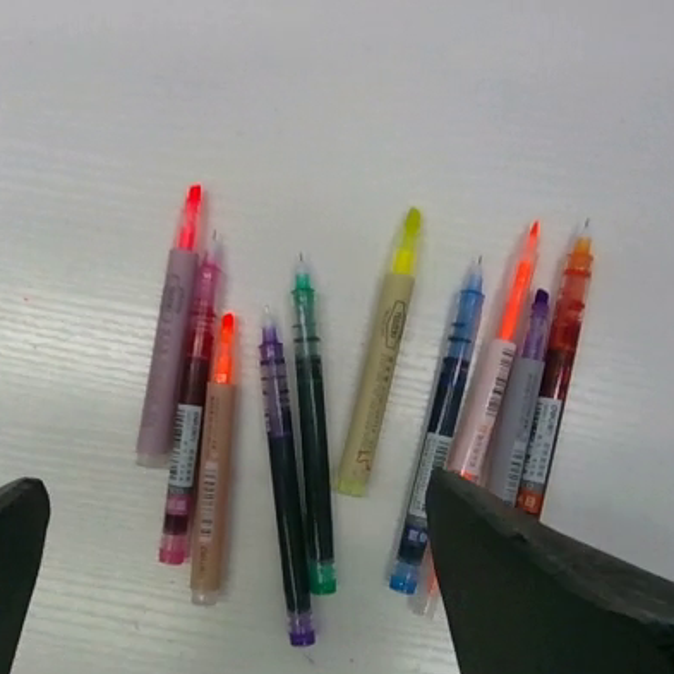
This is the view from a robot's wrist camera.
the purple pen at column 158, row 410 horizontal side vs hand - Left.
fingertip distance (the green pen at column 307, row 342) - 10.7 centimeters.
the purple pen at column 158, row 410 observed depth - 24.8 centimeters.
